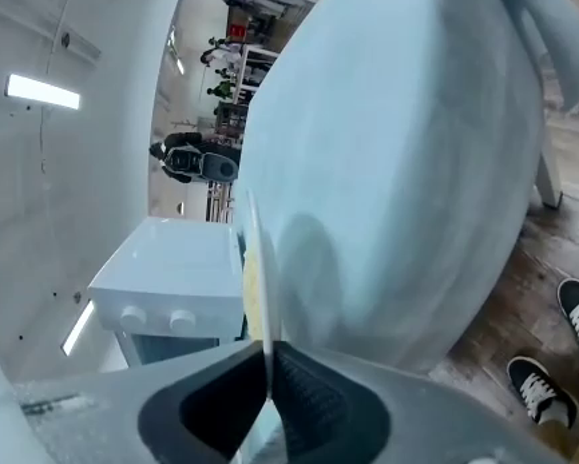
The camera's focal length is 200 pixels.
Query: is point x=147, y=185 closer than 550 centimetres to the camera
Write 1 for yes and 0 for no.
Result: 1
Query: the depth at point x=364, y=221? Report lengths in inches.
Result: about 4.0 inches
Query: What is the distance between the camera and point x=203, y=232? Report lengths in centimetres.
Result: about 45.8 centimetres
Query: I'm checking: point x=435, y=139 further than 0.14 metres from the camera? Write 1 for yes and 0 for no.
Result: 0
